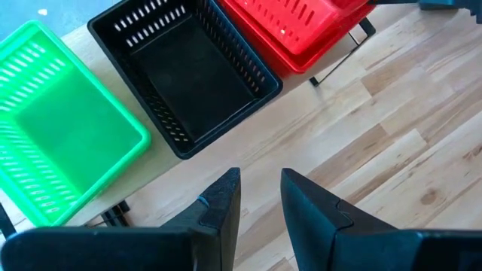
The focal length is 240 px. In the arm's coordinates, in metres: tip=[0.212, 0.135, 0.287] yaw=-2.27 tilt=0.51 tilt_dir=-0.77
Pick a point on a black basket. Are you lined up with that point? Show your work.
Black basket: at (189, 83)
Where the gripper would land: (242, 178)
Offset right in the picture ≈ -0.066 m
Offset up in the picture ≈ 0.106 m
Picture right, in the arm's axes = (cos(yaw), sin(yaw)) = (cos(-2.27), sin(-2.27)) = (-0.644, -0.765)
Picture up, in the arm's axes = (-sin(yaw), cos(yaw)) = (0.765, -0.644)
Move = offset right × picture right + offset up × picture up = -0.066 × (-0.644, -0.765) + 0.106 × (0.765, -0.644) = (0.124, -0.018) m
New position = tip + move = (0.212, 0.135) + (0.124, -0.018) = (0.336, 0.117) m
Length of the move = √(0.124² + (-0.018)²) = 0.125 m
Lined up (within 0.02 m)? 0.125 ≥ 0.02, so no
